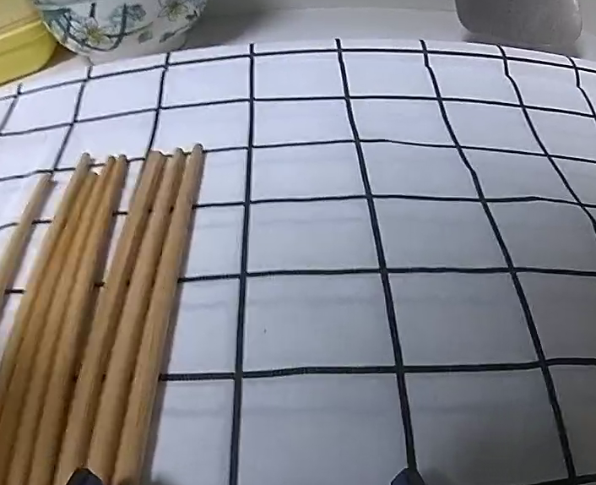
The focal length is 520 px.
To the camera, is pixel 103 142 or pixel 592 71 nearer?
pixel 103 142

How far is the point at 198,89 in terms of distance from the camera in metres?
0.26

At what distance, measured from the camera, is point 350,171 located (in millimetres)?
216

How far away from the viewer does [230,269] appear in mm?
177

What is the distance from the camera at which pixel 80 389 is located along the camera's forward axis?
139 mm

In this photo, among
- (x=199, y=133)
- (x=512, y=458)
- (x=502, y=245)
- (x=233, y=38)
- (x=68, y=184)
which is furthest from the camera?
(x=233, y=38)

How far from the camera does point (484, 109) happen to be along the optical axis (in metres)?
0.25

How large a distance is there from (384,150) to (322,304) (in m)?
0.09

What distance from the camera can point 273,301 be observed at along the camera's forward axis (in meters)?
0.17

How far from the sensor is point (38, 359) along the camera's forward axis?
148 mm

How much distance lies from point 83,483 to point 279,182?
143 mm

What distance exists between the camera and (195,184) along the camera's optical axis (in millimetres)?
213

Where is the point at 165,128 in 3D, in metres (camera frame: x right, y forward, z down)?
(-0.063, 0.246, -0.058)

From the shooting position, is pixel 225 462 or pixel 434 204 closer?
pixel 225 462

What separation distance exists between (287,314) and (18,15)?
0.29m

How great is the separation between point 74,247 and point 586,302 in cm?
18.9

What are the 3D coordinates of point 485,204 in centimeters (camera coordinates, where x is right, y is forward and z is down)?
(7.6, 20.2, -1.8)

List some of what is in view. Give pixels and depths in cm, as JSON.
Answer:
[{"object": "chopsticks", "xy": [92, 324], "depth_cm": 15.8}]
